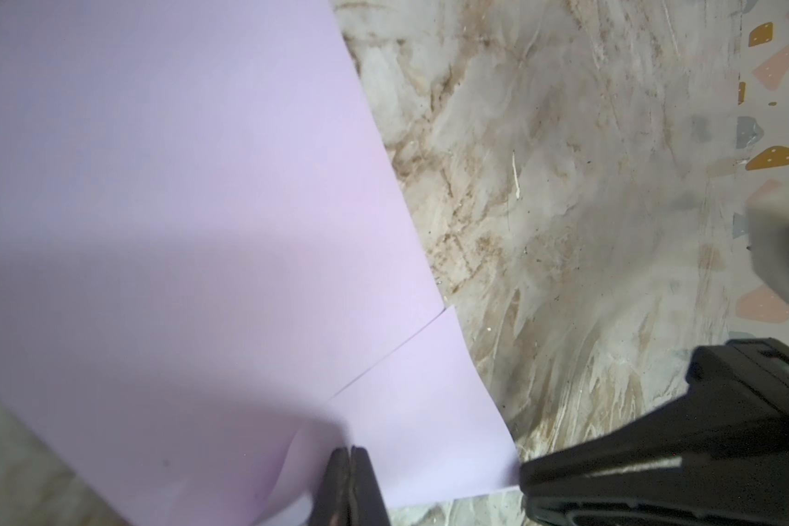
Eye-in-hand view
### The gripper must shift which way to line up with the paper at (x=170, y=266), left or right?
left

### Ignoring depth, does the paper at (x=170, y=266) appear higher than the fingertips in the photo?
yes

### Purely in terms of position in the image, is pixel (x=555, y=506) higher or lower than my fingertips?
lower

